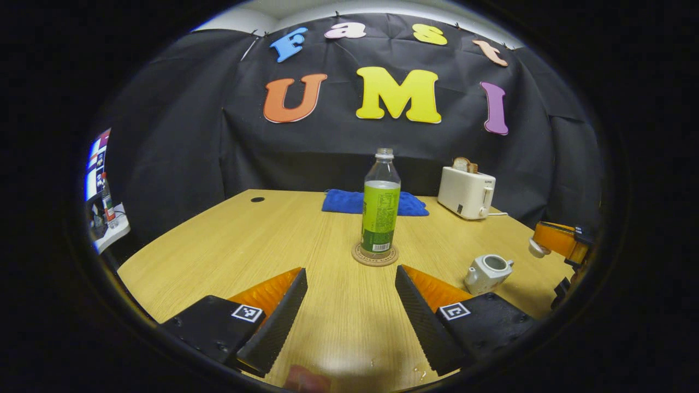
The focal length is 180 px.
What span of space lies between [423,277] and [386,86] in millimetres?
701

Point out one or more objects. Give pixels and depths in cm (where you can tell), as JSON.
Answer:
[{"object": "water bottle", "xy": [380, 204]}, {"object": "white teapot", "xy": [486, 273], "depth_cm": 14.5}, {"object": "blue cloth", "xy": [357, 202], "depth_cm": 55.6}, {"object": "round coaster", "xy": [377, 261], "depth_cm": 27.3}, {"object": "white toaster", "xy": [466, 191], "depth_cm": 41.7}, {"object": "small white lid", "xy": [537, 248]}]

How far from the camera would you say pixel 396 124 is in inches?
22.51

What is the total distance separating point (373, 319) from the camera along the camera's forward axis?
0.16m

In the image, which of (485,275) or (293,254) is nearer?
(485,275)

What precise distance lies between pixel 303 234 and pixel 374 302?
0.745 ft

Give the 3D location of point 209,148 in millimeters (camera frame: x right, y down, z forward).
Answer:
(-625, -259, 549)

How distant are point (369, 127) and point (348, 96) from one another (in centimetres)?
16.7

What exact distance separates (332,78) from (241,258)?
0.74 metres

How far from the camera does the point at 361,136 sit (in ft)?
1.95

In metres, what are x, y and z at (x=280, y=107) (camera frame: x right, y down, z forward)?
(-0.281, -0.429, 0.575)

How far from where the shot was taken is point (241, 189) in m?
0.71

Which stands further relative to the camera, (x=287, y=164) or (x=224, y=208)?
(x=287, y=164)

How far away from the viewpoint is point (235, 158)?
0.65m

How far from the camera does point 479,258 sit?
0.585 feet

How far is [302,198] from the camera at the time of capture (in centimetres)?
60.5

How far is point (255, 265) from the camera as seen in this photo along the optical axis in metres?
0.24
